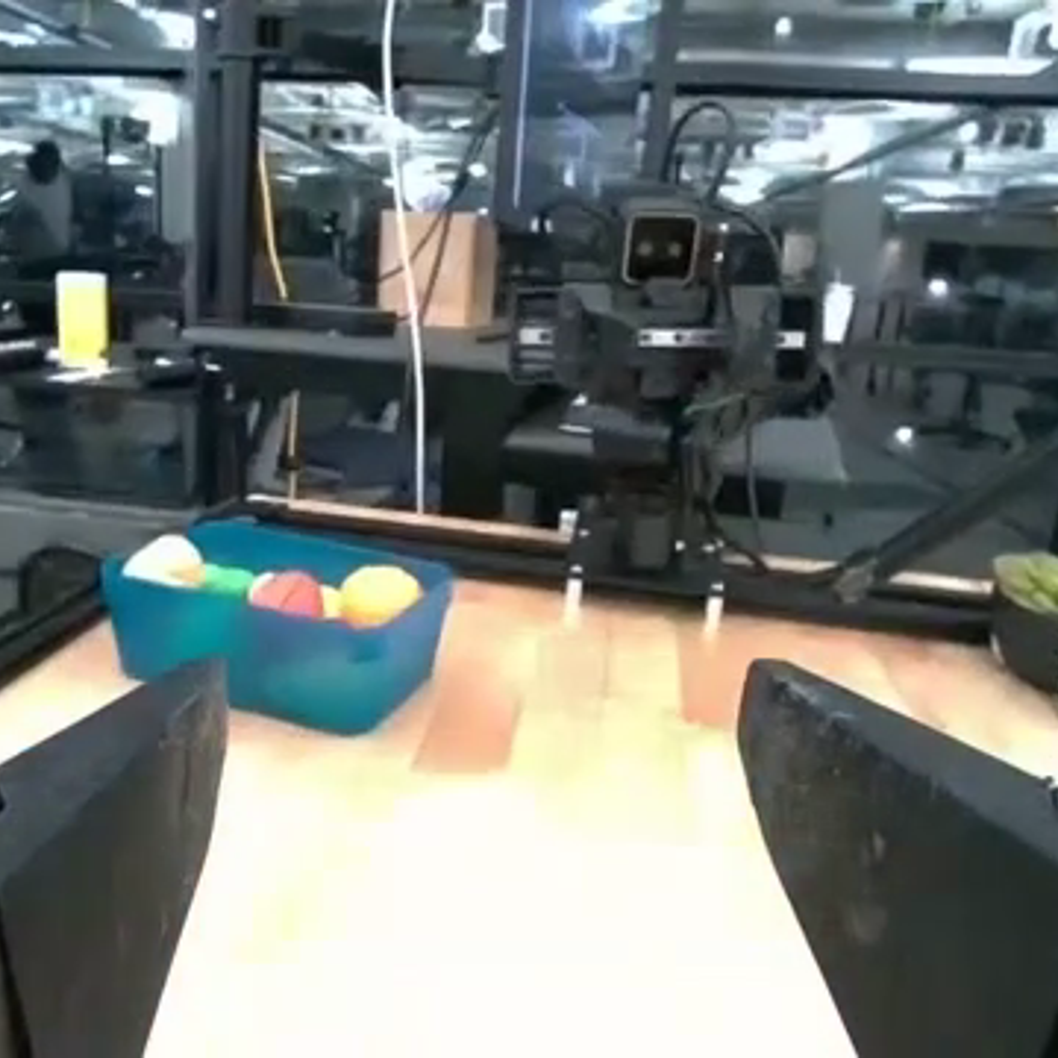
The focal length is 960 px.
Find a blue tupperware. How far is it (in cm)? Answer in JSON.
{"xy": [324, 674], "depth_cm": 50.5}
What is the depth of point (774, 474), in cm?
96.3
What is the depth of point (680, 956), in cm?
36.0
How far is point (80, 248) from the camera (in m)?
3.379
